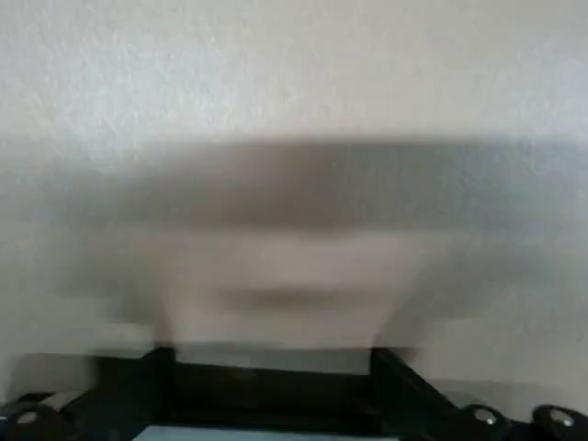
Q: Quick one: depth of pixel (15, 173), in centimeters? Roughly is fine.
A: 12 cm.
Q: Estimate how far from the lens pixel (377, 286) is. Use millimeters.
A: 127 mm.
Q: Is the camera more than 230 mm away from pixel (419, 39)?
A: No.
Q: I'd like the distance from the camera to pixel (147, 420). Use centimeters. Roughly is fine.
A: 12 cm.
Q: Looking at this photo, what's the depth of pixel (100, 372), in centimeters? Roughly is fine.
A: 13 cm.
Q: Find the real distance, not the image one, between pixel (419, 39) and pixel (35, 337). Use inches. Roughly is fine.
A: 7 in.
